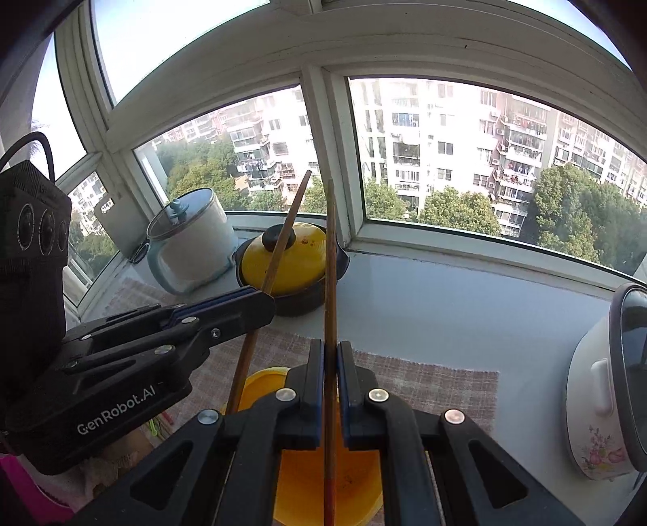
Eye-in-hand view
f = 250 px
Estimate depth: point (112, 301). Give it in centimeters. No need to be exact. about 53 centimeters
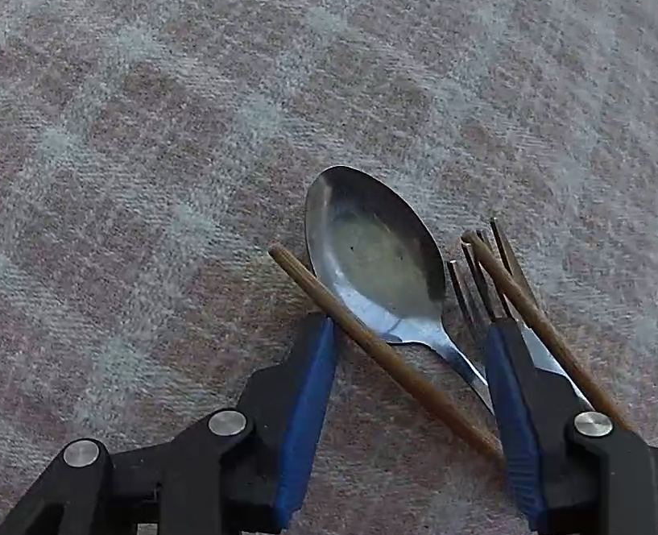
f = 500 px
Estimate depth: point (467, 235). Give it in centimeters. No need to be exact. about 13 centimeters
